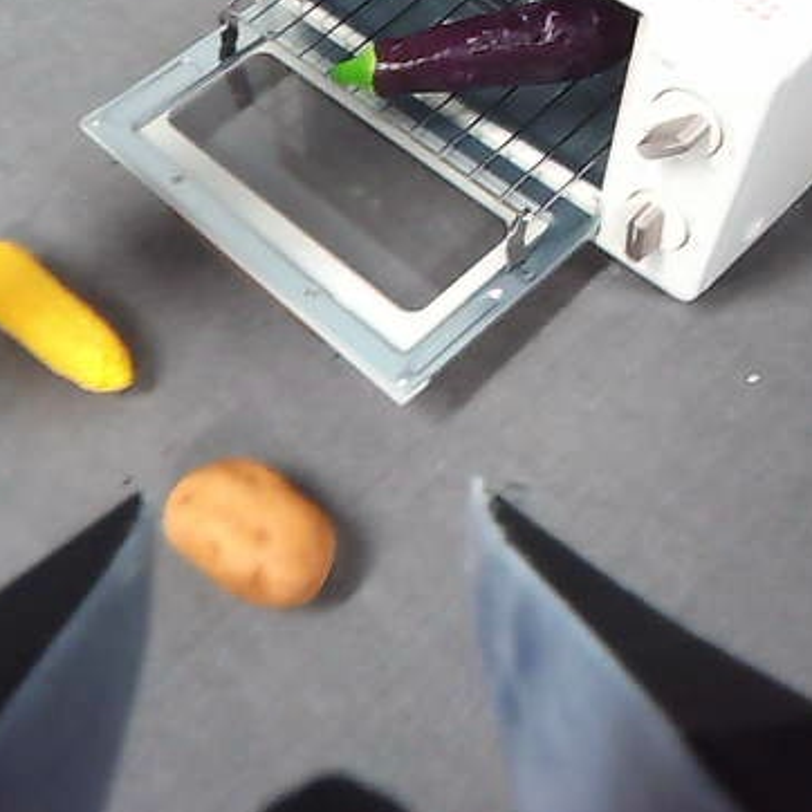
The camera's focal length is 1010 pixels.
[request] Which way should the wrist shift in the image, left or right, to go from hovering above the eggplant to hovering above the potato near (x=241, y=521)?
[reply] left
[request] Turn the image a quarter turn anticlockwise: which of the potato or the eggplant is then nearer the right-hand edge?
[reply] the potato
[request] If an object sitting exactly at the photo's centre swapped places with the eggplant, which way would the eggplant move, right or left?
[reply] left
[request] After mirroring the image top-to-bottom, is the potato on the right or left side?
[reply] left
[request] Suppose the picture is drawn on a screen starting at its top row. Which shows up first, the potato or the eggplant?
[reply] the eggplant
